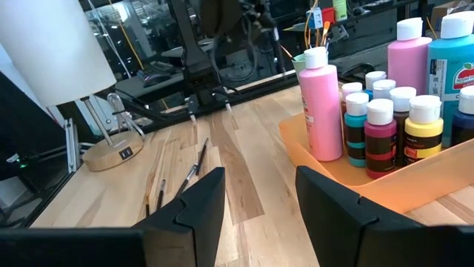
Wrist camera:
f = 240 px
<question>Should the TCP slide left or right to align with the pink bottle at 318,77?</question>
<answer>Right</answer>
<question>How far laterally do the gripper fingers have to travel to be aligned with the orange tray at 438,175?</question>
<answer>Right: 18.6 centimetres</answer>
<question>Along the approach axis, how far is the pink bottle at 318,77 ahead of the jaws?</question>
<answer>21.6 centimetres</answer>
<question>How far forward must the end effector still travel before its fingertips draw level with the orange tray?</question>
<answer>11.2 centimetres</answer>
<question>In the wrist cam view, is the pink bottle at 318,77 up or down from where the gripper points, and by how much?</question>
<answer>Up: 1.6 centimetres</answer>
